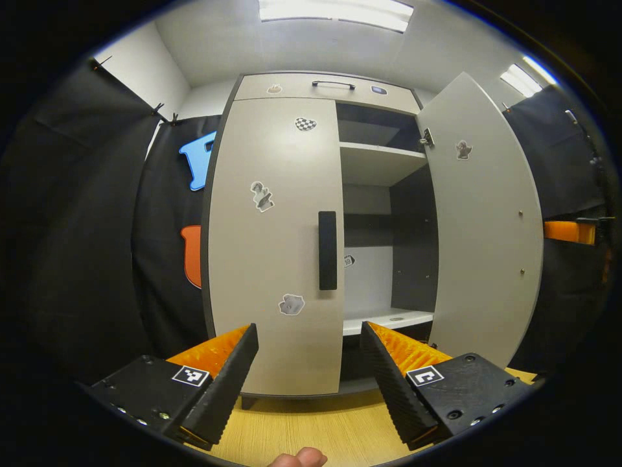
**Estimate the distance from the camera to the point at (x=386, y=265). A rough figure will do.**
~67 cm

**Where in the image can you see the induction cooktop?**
I can't see the induction cooktop here.

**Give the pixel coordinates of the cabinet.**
(x=317, y=84)

